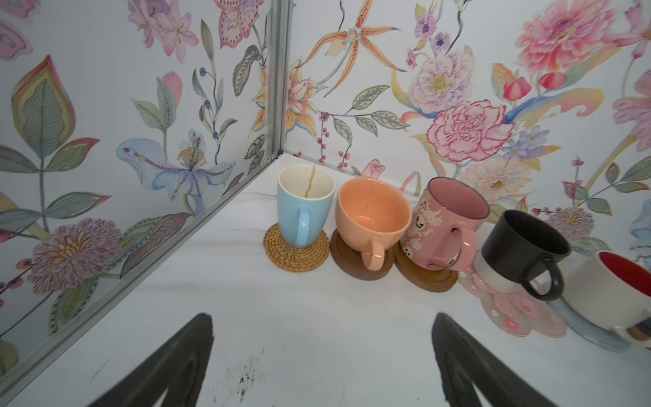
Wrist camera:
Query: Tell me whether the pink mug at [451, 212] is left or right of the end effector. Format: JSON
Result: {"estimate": "right"}
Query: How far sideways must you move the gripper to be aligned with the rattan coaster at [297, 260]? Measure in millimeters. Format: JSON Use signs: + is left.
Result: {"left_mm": 34}
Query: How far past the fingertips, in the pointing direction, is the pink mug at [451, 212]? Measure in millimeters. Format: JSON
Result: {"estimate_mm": 199}
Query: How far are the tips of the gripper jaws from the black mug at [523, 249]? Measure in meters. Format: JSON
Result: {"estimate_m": 0.366}
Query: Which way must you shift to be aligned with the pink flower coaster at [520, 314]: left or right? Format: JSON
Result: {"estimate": "right"}
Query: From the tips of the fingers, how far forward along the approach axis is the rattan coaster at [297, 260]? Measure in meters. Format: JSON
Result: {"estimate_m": 0.210}
